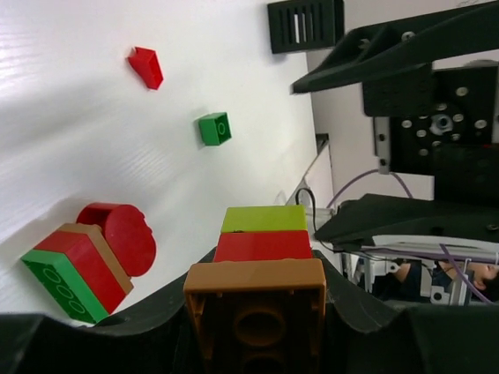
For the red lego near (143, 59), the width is 2 cm.
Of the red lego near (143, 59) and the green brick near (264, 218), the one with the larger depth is the red lego.
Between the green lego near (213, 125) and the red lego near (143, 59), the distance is 11 cm.
